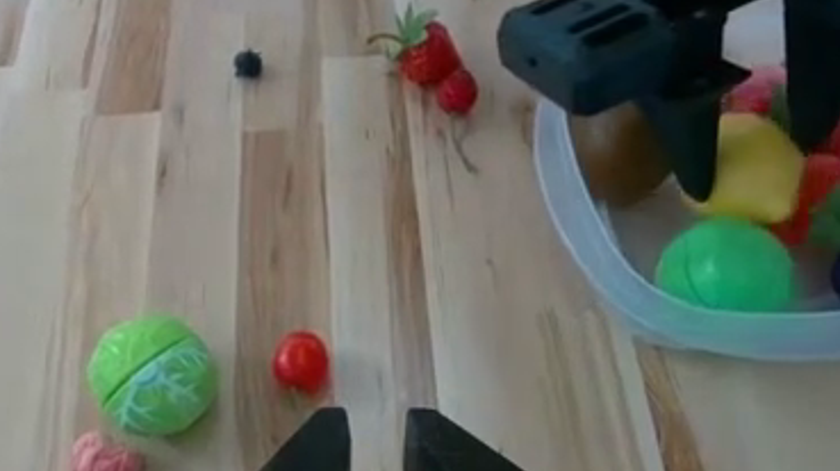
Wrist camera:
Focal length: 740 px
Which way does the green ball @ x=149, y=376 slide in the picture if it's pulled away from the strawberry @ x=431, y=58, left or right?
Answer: Left.
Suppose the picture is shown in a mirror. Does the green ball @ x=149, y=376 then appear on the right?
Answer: Yes.
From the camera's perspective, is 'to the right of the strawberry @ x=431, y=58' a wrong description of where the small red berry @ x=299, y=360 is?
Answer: Yes.
